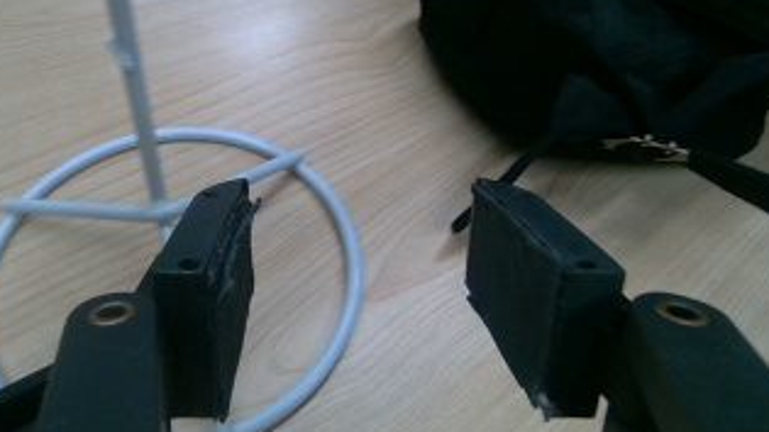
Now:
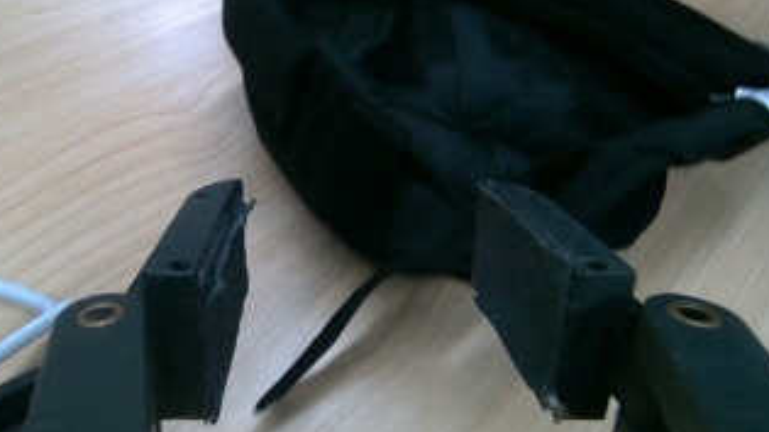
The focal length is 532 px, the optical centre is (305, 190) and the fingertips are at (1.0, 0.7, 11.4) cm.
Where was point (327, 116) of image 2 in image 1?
[514, 24]
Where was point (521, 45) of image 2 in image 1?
[646, 8]
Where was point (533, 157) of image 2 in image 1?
[654, 85]
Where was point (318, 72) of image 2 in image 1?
out of view
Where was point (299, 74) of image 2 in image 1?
out of view
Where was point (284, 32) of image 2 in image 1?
out of view
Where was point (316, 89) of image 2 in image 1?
[508, 4]
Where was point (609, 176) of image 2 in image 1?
[734, 81]
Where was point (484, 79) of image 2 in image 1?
[616, 29]
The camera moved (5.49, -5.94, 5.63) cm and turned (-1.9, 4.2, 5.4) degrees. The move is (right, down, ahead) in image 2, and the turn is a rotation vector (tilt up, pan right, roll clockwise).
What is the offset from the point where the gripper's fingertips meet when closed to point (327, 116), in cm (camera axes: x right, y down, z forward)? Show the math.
Same point in image 1: (514, 24)
Lens distortion: small
Corrected for the turn = (514, 24) rotated by (1.9, -4.2, -5.4) degrees = (455, -8)
Shift in x = 455 − 327 = 128 px
Pixels from centre = 455 − 305 = 150 px
Depth = (focal length × move right − pixels from centre × move ahead) ÷ shift = (532 × 5.49 − 150 × 5.63) ÷ 128 = (2920.68 − 844.5) ÷ 128 = 2076.18 ÷ 128 = 16.2 cm
Right of the camera = (x − centre x) × depth ÷ focal length = (327 − 305) × 16.2 ÷ 532 = 0.7 cm
Down from the camera = (y − centre y) × depth ÷ focal length = (116 − 190) × 16.2 ÷ 532 = -2.3 cm
Offset = (right, down, depth) − fingertips = (0.7, -2.3, 16.2) − (1.0, 0.7, 11.4) = (-0.3, -3.0, 4.8) cm
Is that point where the fingertips would close? no
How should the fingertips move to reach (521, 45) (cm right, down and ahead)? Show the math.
Same point in image 1: (646, 8)
Lens distortion: small
Corrected for the turn = (646, 8) rotated by (1.9, -4.2, -5.4) degrees = (579, -33)
Shift in y = -33 − 45 = -78 px
Pixels from centre = -33 − 190 = -223 px
Depth = (focal length × move down − pixels from centre × move ahead) ÷ shift = (532 × (-5.94) − (-223) × 5.63) ÷ (-78) = (-3160.08 − (-1255.49)) ÷ (-78) = -1904.59 ÷ (-78) = 24.4 cm
Right of the camera = (x − centre x) × depth ÷ focal length = (521 − 305) × 24.4 ÷ 532 = 9.9 cm
Down from the camera = (y − centre y) × depth ÷ focal length = (45 − 190) × 24.4 ÷ 532 = -6.7 cm
Offset = (right, down, depth) − fingertips = (9.9, -6.7, 24.4) − (1.0, 0.7, 11.4) = (8.9, -7.4, 13.0) cm
Is that point where the fingertips would close? no
